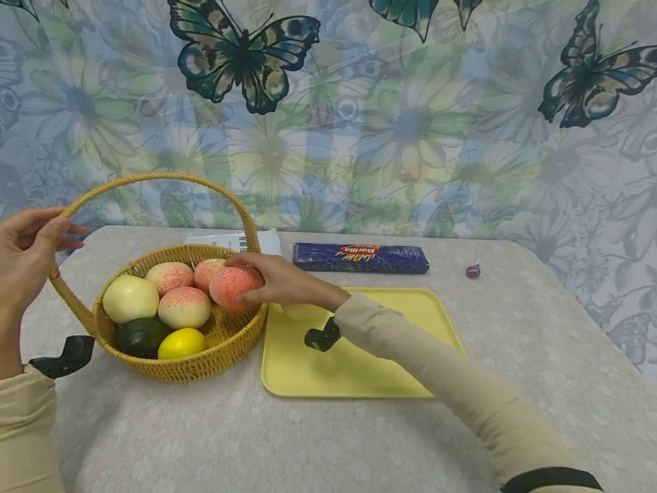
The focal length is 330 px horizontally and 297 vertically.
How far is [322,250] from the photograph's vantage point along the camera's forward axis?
669mm

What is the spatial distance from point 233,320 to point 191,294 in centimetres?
9.5

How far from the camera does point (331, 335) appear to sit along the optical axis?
0.414m

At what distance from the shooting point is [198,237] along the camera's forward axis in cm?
70.5

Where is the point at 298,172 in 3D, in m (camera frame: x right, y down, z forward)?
(-0.064, -0.172, 0.677)

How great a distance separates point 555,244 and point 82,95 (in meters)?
1.002

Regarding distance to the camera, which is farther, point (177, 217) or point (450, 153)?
point (177, 217)

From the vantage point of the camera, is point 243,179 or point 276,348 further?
point 243,179

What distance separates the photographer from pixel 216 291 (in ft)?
1.488

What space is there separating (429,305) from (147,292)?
0.460 metres

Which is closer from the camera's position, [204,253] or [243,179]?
[204,253]

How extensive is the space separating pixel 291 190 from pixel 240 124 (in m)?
0.182

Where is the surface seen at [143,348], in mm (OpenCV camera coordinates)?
(-238, 146, 409)

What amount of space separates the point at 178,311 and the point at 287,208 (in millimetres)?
362

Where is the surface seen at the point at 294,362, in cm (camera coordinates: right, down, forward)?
(-5.0, 19.0, 48.4)

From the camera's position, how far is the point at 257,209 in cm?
73.3

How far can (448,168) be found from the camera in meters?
0.676

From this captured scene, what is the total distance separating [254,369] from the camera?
0.465 meters

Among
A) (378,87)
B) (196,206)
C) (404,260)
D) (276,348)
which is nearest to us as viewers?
(276,348)

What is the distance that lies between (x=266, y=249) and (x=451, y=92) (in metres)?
0.470

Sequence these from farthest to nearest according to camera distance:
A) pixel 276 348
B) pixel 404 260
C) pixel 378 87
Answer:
pixel 404 260
pixel 378 87
pixel 276 348

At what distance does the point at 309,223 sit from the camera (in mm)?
753

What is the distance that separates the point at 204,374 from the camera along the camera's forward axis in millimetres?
441
